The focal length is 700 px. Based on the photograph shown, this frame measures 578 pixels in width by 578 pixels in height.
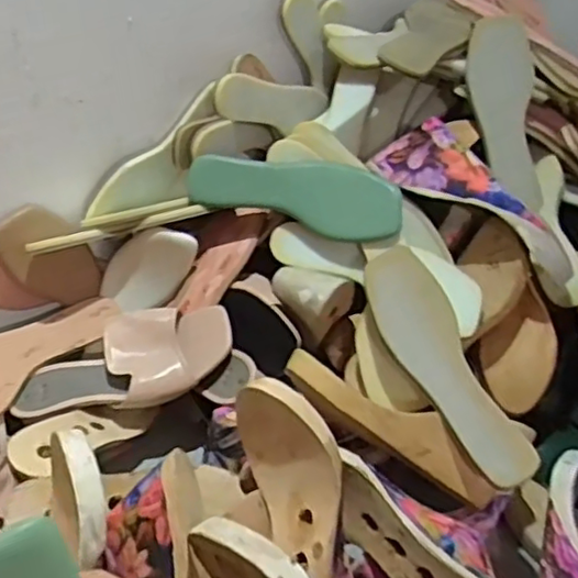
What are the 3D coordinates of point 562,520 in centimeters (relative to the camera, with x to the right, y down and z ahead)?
(24.8, 20.9, 67.7)

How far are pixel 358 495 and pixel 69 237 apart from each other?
395 mm

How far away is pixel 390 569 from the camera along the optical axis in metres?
0.618

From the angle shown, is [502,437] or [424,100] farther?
[424,100]

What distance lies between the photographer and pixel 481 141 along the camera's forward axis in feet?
2.661

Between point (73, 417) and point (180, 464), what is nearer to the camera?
point (180, 464)

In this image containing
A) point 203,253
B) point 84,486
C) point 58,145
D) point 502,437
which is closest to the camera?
point 84,486

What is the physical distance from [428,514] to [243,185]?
38.9 centimetres

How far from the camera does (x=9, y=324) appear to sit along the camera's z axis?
781 mm

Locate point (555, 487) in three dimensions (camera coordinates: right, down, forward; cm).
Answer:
(25.3, 18.7, 70.4)

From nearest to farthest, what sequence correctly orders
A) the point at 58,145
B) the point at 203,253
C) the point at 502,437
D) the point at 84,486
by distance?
the point at 84,486
the point at 502,437
the point at 58,145
the point at 203,253

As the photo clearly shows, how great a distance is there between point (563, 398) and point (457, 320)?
21.7 centimetres

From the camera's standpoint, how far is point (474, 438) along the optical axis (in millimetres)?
646

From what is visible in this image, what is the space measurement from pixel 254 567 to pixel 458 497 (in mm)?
248

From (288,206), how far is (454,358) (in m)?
0.245

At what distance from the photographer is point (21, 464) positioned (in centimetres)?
60.3

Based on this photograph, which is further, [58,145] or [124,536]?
[58,145]

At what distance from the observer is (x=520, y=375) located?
30.30 inches

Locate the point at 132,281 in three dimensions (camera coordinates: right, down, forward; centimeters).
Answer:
(-17.9, -0.8, 79.6)

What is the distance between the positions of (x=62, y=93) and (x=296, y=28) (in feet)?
0.952

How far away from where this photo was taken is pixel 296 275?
2.499 feet

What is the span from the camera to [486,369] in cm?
79.0

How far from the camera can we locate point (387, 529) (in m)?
0.615
